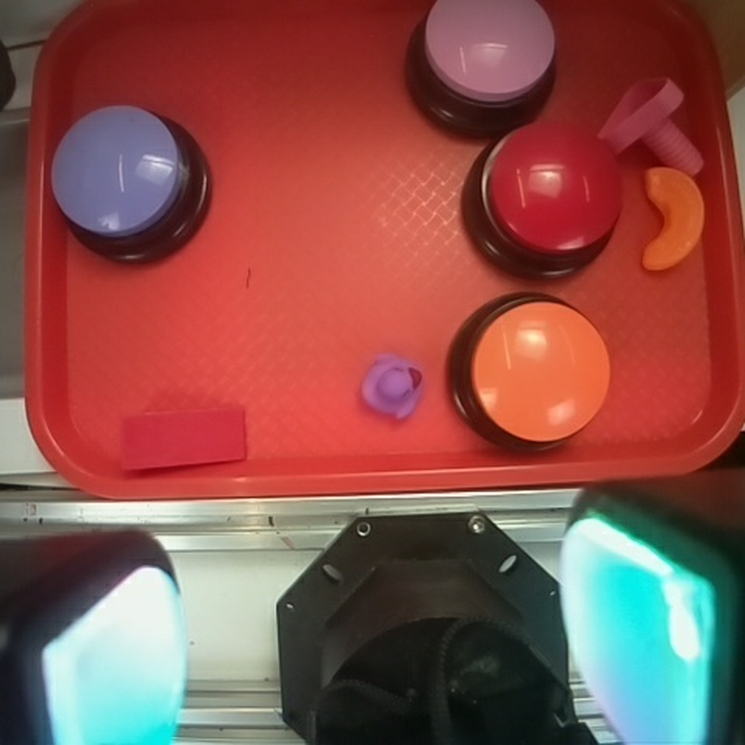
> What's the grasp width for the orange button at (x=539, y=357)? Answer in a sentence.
The estimated width of the orange button at (x=539, y=357) is 0.071 m.
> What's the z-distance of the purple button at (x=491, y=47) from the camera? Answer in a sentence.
The depth of the purple button at (x=491, y=47) is 0.270 m.
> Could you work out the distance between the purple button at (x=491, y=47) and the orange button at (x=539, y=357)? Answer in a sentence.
The distance separating the purple button at (x=491, y=47) and the orange button at (x=539, y=357) is roughly 0.172 m.
